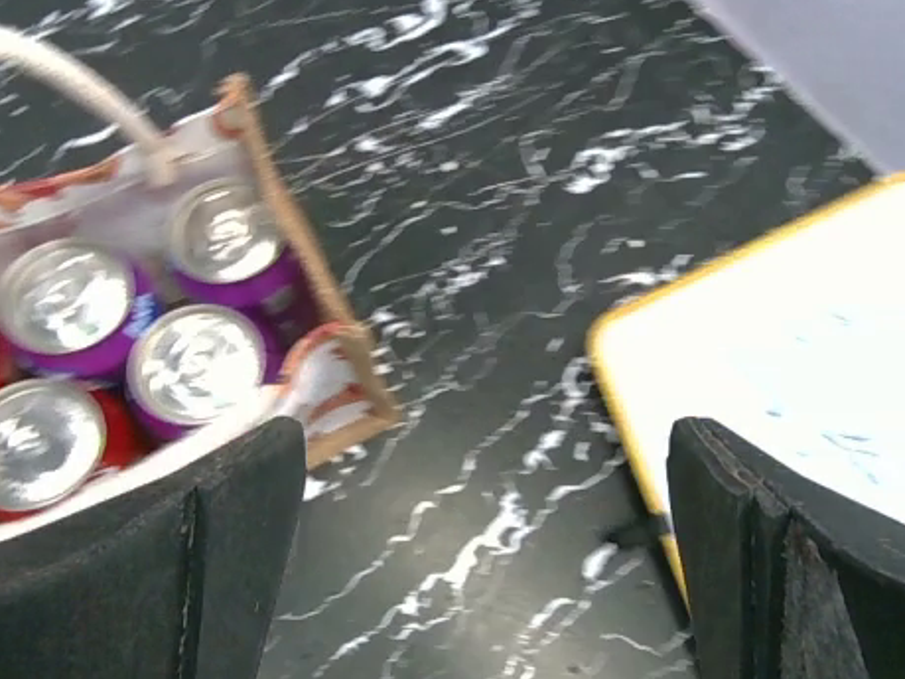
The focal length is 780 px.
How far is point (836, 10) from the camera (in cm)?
54.2
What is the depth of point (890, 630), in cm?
6.7
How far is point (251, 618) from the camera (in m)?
0.117
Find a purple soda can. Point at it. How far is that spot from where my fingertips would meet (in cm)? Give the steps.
Where the fingertips would meet: pixel (487, 430), depth ≈ 14.9 cm
Purple soda can: pixel (75, 304), depth ≈ 33.4 cm
Forward = object depth − fingertip depth = 33.4 − 14.9 = 18.5 cm
Right of the fingertips ≈ -18.9 cm
Down from the fingertips ≈ -3.3 cm
Distance = √(forward² + right² + down²) = √(18.5² + (-18.9)² + (-3.3)²) = 26.7 cm
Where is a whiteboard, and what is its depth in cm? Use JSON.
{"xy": [858, 340], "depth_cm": 40.5}
